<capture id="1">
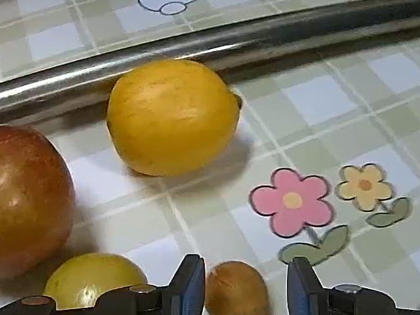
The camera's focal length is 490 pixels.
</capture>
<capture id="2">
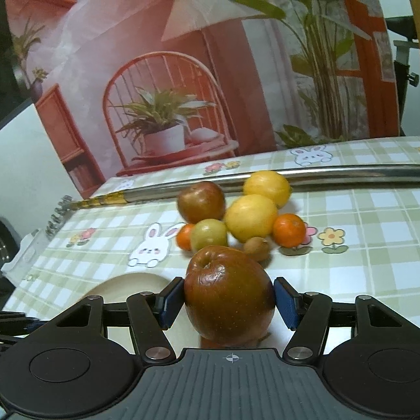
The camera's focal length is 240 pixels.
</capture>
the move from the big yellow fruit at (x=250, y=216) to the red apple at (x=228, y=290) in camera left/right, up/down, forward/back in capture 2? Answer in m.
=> 0.022 m to the left; 0.043 m down; 0.145 m back
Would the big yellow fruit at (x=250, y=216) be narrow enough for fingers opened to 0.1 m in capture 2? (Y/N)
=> Y
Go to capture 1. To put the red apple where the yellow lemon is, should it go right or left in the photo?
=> right
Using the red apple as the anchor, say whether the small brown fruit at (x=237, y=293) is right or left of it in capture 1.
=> right
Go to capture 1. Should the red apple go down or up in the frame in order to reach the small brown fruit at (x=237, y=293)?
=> down
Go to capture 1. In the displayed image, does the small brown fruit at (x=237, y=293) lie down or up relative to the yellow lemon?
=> down
